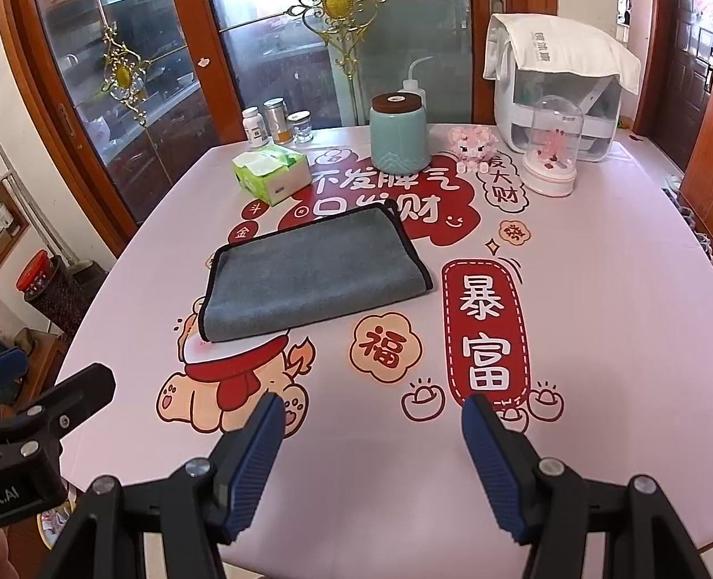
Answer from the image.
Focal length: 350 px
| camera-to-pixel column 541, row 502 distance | 6.3 centimeters. |
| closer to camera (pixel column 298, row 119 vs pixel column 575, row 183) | Pixel column 575, row 183. |
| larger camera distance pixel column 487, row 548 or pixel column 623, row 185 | Pixel column 623, row 185. |
